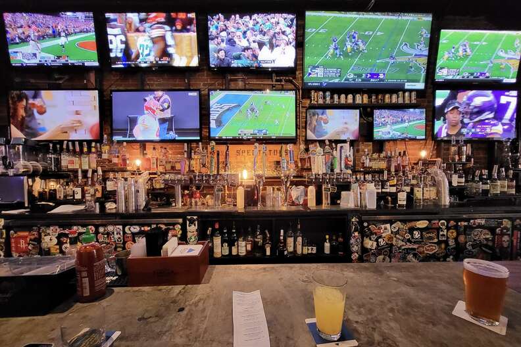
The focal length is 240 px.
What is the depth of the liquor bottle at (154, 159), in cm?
366.8
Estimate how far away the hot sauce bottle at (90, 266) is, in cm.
112.1
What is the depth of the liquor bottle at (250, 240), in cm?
307.0
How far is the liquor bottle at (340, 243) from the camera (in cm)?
313.1
